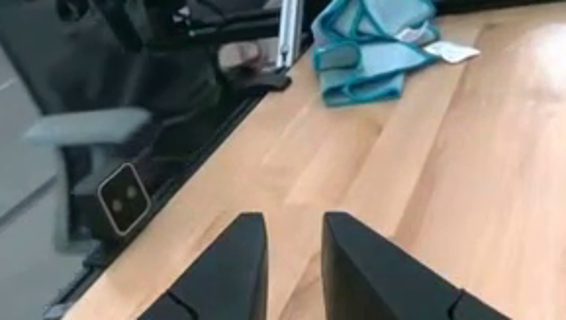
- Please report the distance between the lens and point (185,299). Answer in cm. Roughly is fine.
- 7 centimetres
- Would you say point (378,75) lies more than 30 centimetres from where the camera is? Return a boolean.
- true
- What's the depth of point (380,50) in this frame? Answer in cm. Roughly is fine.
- 65 centimetres
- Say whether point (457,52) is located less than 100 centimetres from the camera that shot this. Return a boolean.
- true
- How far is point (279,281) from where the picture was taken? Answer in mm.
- 384 millimetres
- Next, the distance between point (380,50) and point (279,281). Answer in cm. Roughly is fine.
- 34 centimetres
